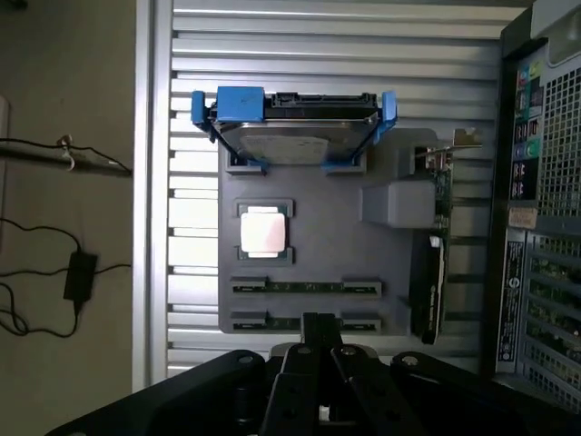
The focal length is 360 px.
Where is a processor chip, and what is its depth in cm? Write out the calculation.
Position in the image: (264, 230)
Endpoints: (241, 235), (285, 235)
Size in the image = 285 - 241 = 44 px
Real size ~ 4.3 cm
Depth = focal length * real size / size in the image = 360 * 4.3 / 44 = 35.2 cm
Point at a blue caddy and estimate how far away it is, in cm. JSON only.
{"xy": [295, 123], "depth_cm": 20.9}
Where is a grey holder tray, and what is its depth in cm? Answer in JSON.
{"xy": [318, 236], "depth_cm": 35.7}
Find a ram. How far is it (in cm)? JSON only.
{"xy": [304, 285], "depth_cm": 35.6}
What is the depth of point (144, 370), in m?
0.37
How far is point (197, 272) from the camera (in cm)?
37.1
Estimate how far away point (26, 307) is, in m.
1.24
